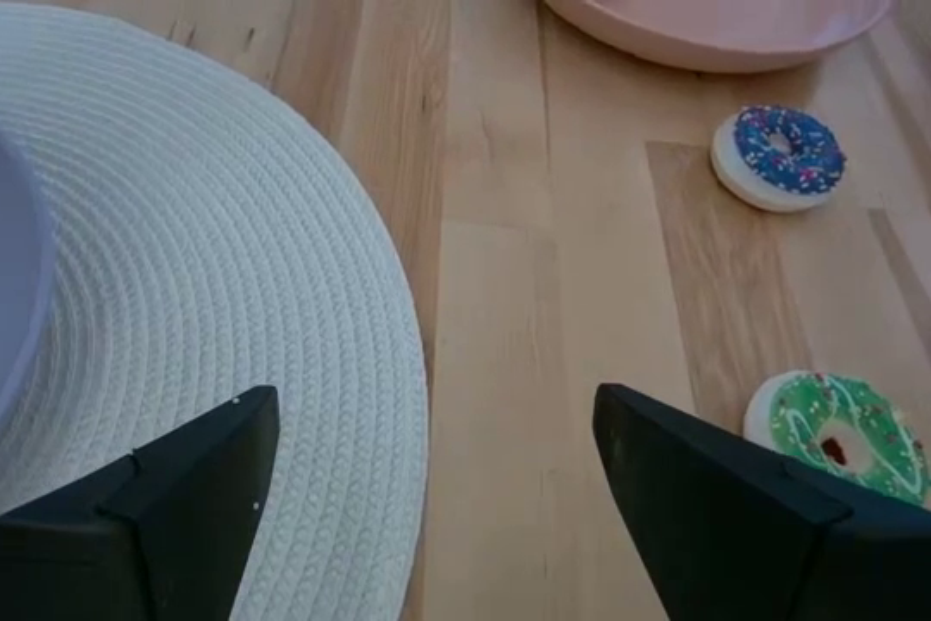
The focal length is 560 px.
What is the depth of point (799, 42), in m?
0.264
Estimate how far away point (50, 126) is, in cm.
21.7
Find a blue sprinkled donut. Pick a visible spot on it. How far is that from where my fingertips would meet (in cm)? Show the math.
Where the fingertips would meet: pixel (442, 414), depth ≈ 11.0 cm
Blue sprinkled donut: pixel (806, 171), depth ≈ 21.3 cm
Forward = object depth - fingertip depth = 21.3 - 11.0 = 10.3 cm
Right of the fingertips ≈ 15.0 cm
Down from the fingertips ≈ -7.5 cm
Straight-line distance = √(forward² + right² + down²) = √(10.3² + 15.0² + (-7.5)²) = 19.7 cm
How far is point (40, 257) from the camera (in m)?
0.166
